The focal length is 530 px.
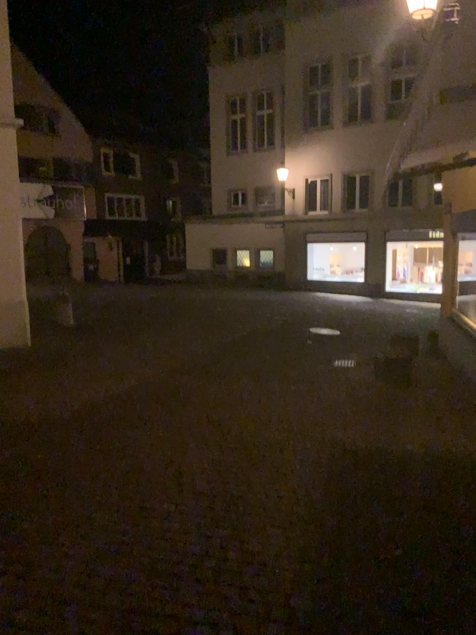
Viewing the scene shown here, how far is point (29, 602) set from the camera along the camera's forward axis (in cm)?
234

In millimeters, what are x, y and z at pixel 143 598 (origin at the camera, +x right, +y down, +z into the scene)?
(-428, 1319, 2428)

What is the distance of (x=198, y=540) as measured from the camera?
116 inches

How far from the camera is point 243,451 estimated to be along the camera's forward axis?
4.37m

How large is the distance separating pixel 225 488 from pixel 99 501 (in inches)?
33.8

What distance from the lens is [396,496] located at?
145 inches

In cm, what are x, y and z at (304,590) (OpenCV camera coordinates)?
(33, 136, 257)

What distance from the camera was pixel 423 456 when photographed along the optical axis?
436 cm

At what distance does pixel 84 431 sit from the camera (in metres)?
4.64

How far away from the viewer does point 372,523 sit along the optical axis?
3.29 meters

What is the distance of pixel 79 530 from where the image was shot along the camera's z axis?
2.97 m

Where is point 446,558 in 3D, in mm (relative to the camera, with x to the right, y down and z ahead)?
(1129, 1335, 2852)

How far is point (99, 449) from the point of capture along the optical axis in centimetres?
426

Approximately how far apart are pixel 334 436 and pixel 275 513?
1545 millimetres
